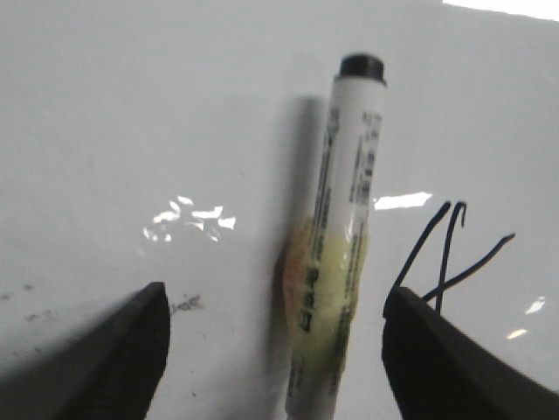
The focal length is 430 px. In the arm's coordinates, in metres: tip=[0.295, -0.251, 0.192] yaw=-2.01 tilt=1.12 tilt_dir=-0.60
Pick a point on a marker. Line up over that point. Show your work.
Marker: at (327, 248)
Spot straight below the gripper: (246, 355)
Gap right in the picture ≈ 0.009 m
Gap up in the picture ≈ 0.015 m
Picture right, in the arm's axes = (cos(yaw), sin(yaw)) = (cos(-2.01), sin(-2.01)) = (-0.425, -0.905)
Picture up, in the arm's axes = (-sin(yaw), cos(yaw)) = (0.905, -0.425)
Move = gap right × picture right + gap up × picture up = 0.009 × (-0.425, -0.905) + 0.015 × (0.905, -0.425) = (0.010, -0.015) m
New position = tip + move = (0.295, -0.251) + (0.010, -0.015) = (0.305, -0.266) m
Distance to move = √(0.010² + (-0.015)²) = 0.018 m
Lined up before the move (within 0.02 m)? 0.018 < 0.02, so yes
